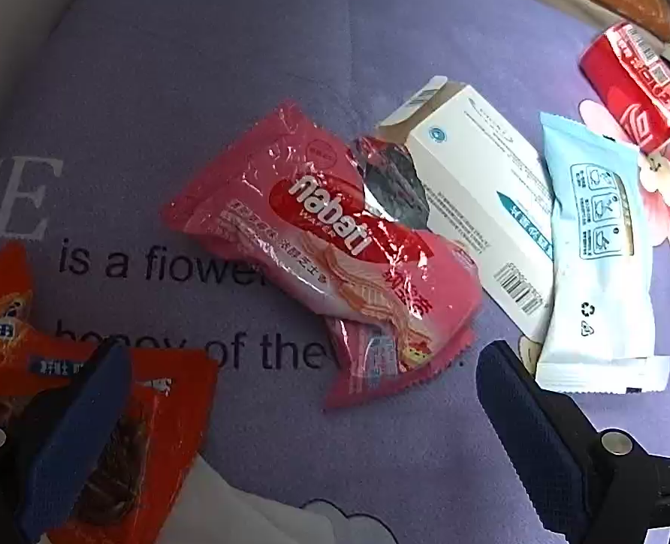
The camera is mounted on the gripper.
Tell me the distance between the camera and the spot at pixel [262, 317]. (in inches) 6.7 inches
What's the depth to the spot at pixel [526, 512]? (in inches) 6.6 inches
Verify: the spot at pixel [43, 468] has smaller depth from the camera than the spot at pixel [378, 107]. yes
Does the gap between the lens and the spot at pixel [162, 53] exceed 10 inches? no
